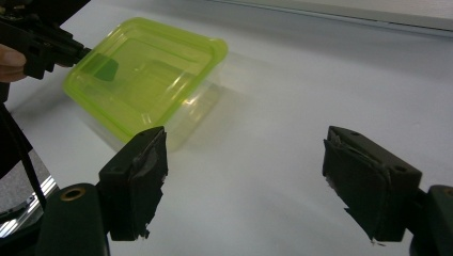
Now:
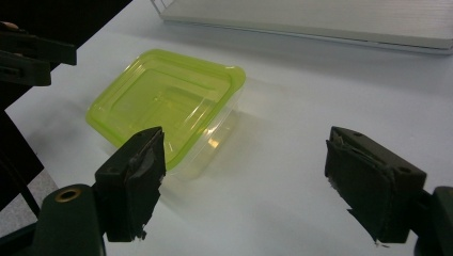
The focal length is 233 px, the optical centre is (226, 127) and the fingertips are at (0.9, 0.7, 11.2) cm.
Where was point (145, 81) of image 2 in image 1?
[127, 51]
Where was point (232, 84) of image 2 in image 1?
[213, 58]
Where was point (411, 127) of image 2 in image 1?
[413, 114]
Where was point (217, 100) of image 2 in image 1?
[197, 73]
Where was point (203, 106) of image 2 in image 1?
[183, 78]
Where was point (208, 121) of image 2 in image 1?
[187, 93]
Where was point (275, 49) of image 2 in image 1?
[263, 24]
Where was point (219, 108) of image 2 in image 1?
[199, 81]
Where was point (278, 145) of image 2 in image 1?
[261, 123]
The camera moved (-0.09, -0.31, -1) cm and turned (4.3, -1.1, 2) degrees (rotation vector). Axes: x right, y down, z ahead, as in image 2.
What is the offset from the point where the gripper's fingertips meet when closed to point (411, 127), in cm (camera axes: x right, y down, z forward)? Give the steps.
Match in image 1: (413, 114)
Lens distortion: small
Corrected for the turn = (413, 114) rotated by (-4.3, 1.1, -2) degrees = (420, 125)
Parallax in x = 420 - 411 = 9 px, too small to triangulate
Depth by eye ≈ 17.2 cm
Right of the camera ≈ 13.9 cm
Down from the camera ≈ 0.0 cm
From the fingertips = (right, down, depth) - fingertips = (13.9, 0.0, 17.2) - (0.9, 0.7, 11.2) = (13.0, -0.7, 6.0) cm
Would the fingertips close on that exact spot? no
